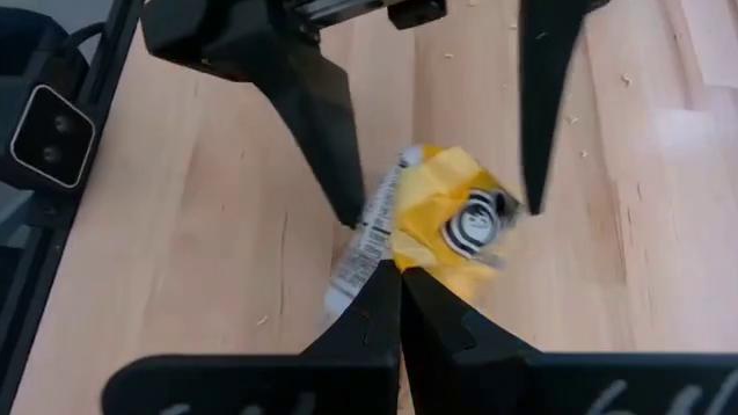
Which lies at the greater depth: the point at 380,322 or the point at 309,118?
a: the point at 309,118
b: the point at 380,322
a
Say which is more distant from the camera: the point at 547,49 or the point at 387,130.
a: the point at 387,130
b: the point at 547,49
a
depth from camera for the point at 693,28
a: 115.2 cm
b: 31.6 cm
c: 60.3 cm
b
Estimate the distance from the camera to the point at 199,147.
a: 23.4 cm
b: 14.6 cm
a
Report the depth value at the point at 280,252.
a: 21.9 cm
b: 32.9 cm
a
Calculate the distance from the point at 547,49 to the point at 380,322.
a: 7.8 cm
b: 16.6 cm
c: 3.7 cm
a
